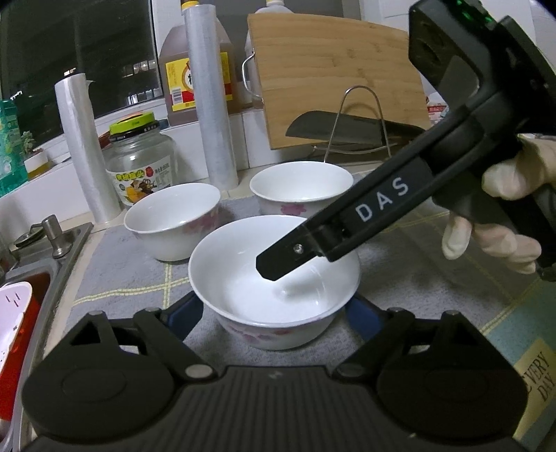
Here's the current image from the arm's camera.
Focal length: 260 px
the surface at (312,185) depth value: 31.7 centimetres.
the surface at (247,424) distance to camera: 4.2 centimetres.
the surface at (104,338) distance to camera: 6.7 centimetres.
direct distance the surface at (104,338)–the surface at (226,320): 6.6 centimetres.
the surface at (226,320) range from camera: 12.4 centimetres.
